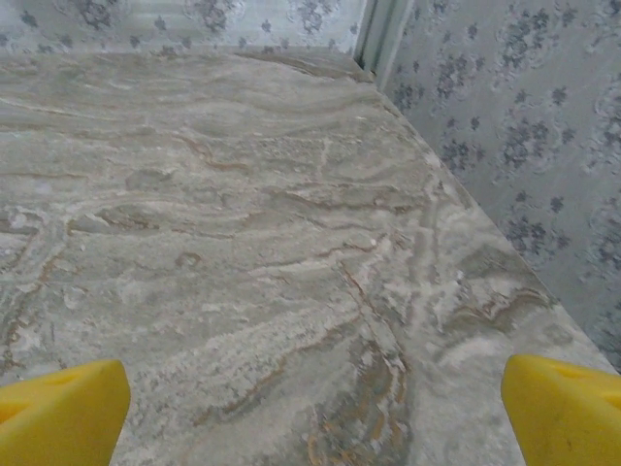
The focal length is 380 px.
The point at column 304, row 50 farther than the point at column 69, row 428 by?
15 in

